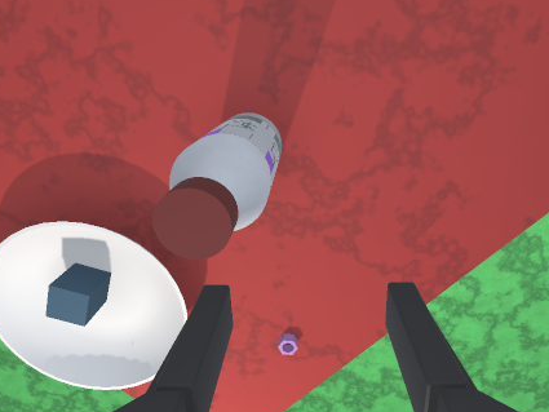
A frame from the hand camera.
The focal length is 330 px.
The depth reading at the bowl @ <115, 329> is 331 millimeters.
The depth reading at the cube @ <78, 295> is 278 millimeters.
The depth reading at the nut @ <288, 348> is 324 millimeters.
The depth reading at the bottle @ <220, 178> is 141 millimeters.
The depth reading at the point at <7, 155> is 275 millimeters.
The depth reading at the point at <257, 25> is 219 millimeters.
